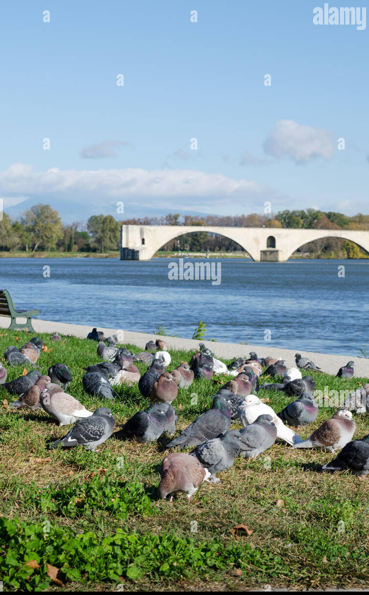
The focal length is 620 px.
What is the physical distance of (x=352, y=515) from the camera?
180 inches

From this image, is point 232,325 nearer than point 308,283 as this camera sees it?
Yes

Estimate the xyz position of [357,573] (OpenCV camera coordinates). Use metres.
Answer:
(1.07, 1.71, 3.82)

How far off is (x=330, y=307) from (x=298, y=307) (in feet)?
6.77

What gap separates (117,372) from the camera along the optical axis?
28.3 feet

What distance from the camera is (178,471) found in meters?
4.80

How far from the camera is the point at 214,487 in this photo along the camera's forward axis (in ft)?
17.0

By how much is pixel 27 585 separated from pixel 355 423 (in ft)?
14.7

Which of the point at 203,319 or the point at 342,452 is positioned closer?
the point at 342,452

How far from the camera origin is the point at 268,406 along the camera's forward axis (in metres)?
6.54

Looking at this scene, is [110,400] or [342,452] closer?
[342,452]

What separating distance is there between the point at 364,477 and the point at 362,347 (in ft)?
54.5

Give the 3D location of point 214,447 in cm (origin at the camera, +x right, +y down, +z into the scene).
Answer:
(25, 126, 523)

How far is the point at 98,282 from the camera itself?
192ft

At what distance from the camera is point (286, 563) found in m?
3.92

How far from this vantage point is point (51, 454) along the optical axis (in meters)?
5.66

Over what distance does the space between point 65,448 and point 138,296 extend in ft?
125

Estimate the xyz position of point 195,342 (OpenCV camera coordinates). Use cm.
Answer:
(27, 112, 1536)

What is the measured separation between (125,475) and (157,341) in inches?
303

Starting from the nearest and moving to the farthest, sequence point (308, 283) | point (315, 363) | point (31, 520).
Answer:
point (31, 520) → point (315, 363) → point (308, 283)

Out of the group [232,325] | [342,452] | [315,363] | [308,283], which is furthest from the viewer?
[308,283]

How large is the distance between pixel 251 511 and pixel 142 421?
166cm

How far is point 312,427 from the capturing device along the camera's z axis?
23.3 ft
